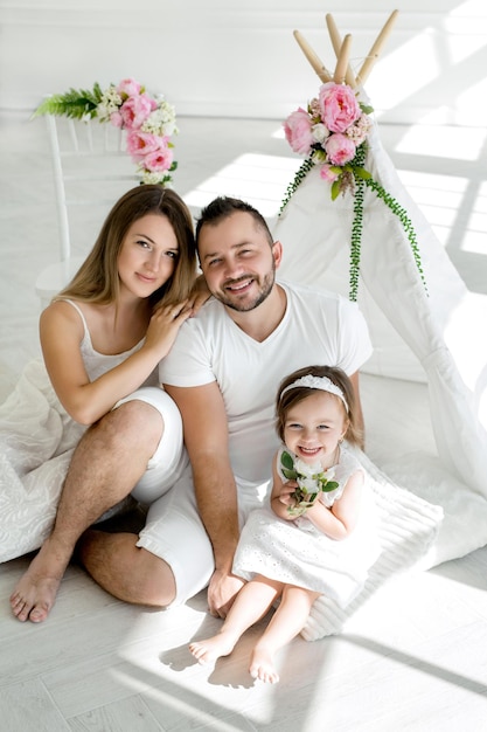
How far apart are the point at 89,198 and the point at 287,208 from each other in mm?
2499

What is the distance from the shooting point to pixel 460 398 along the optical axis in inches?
107

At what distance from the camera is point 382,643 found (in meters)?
2.24

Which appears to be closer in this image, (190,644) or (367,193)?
(190,644)

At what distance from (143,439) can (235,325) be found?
384 millimetres

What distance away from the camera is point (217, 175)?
5.82 metres

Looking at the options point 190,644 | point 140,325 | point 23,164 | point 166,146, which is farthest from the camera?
point 23,164

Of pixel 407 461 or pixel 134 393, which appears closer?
pixel 134 393

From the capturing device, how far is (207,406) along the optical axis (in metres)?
2.46

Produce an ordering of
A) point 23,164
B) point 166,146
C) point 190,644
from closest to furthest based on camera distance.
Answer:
point 190,644 → point 166,146 → point 23,164

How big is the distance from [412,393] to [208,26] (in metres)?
4.44

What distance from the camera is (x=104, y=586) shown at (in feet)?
7.85

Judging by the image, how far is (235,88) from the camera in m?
7.09

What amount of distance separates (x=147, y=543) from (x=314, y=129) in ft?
4.12

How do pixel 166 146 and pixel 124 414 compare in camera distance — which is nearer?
pixel 124 414

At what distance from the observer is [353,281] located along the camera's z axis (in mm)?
2910

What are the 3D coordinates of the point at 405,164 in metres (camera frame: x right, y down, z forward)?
(1.03, -1.27, 6.12)

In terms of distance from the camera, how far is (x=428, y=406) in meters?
3.31

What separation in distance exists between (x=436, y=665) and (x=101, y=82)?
585 cm

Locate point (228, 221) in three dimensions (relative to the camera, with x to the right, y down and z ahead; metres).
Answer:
(-0.04, -0.35, 2.38)

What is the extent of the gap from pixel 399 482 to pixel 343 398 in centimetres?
58

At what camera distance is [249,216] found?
2.40m

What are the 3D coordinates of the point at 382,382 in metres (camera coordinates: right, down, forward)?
(0.50, 0.06, 3.46)
